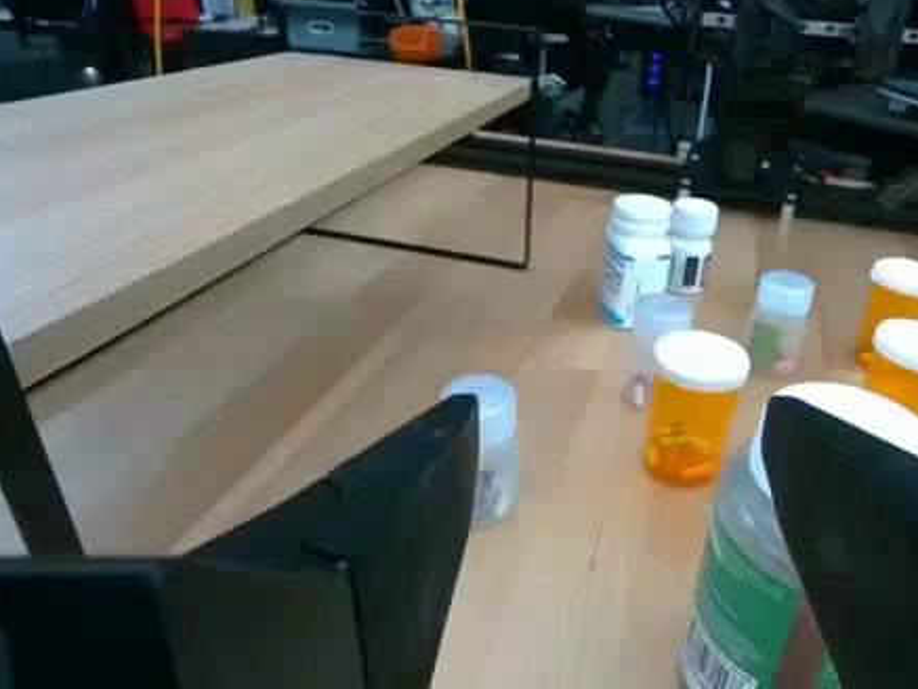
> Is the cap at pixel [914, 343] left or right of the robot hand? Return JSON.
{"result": "right"}
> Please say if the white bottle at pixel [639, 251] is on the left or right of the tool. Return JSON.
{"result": "right"}
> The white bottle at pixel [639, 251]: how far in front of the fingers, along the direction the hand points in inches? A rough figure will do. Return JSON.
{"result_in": 14}
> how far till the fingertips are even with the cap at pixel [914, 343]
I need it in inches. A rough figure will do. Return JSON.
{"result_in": 9}
